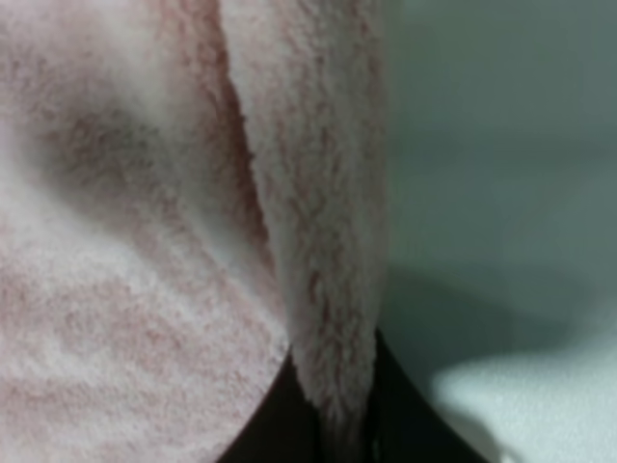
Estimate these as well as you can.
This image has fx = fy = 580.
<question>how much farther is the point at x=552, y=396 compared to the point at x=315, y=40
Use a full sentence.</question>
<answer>The depth offset of the point at x=552, y=396 relative to the point at x=315, y=40 is 2.0 centimeters.</answer>
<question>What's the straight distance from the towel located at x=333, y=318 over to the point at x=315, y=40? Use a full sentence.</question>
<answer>The towel located at x=333, y=318 and the point at x=315, y=40 sit about 4.4 centimeters from each other.</answer>
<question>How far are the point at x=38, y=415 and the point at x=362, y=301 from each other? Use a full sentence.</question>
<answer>The point at x=362, y=301 lies at a distance from the point at x=38, y=415 of about 8.1 centimeters.</answer>
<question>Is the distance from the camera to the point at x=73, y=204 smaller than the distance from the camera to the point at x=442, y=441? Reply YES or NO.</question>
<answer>NO</answer>
